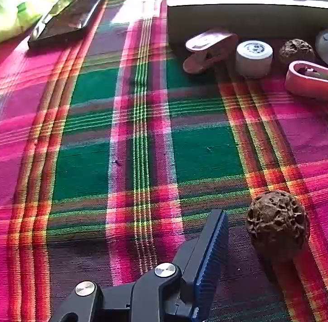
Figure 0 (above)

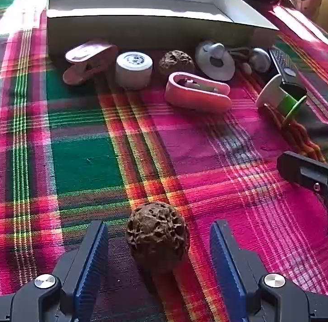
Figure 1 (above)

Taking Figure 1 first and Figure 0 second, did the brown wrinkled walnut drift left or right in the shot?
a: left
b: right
b
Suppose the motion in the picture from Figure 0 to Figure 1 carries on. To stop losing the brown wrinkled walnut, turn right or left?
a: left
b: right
a
